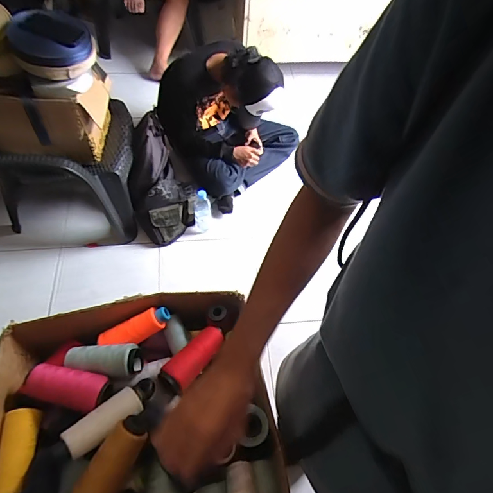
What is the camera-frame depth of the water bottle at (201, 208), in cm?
150.4
